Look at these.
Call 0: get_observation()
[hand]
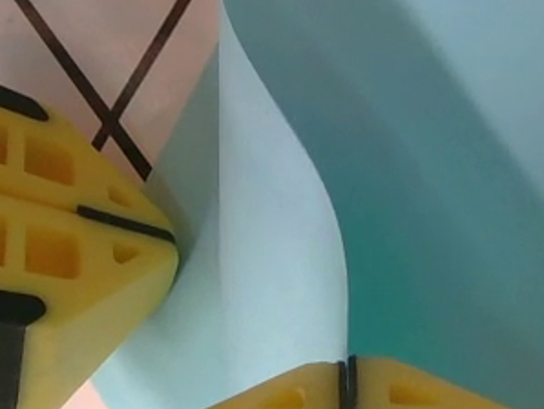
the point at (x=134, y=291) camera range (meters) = 0.136
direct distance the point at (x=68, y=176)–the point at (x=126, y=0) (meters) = 0.047
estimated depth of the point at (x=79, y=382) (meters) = 0.135
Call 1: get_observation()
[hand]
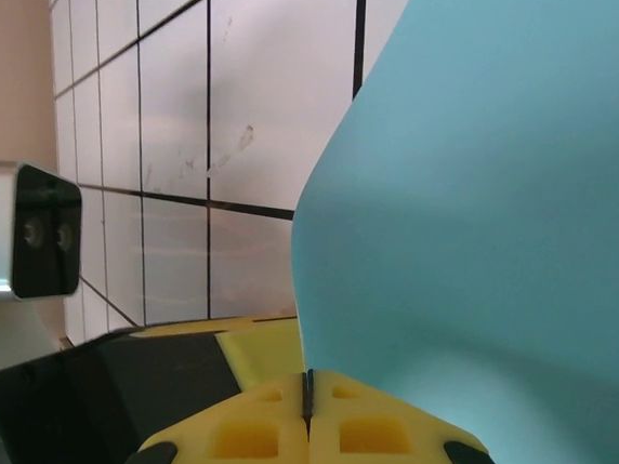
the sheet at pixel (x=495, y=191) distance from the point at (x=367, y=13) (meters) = 0.072
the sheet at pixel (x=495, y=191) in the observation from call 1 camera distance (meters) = 0.090
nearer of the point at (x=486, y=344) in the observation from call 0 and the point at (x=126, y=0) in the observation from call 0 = point at (x=486, y=344) in the observation from call 0
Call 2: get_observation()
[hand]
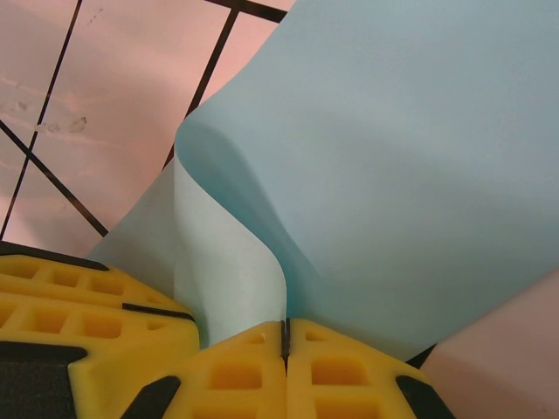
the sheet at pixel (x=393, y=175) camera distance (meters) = 0.085
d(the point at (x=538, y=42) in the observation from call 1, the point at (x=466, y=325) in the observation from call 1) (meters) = 0.061
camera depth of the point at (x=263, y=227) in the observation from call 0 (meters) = 0.133
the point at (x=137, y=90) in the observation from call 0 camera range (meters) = 0.163
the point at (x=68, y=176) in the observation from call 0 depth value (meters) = 0.145
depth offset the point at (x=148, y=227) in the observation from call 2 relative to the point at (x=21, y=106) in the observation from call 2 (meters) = -0.059
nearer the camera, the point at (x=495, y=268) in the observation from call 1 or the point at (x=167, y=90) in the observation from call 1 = point at (x=495, y=268) in the observation from call 1
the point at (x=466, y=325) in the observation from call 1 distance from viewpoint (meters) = 0.098
